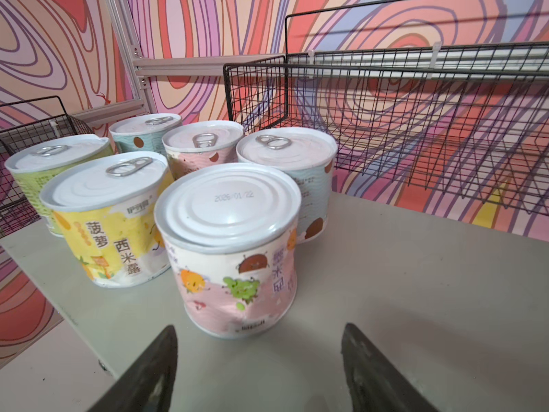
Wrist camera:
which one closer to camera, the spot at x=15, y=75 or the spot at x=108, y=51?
The spot at x=15, y=75
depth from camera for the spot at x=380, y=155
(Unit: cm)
40.3 cm
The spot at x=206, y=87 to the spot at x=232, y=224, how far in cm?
50.3 cm
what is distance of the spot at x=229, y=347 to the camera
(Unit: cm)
12.0 cm
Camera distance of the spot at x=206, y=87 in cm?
51.3 cm
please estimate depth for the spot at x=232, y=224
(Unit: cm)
10.4 cm
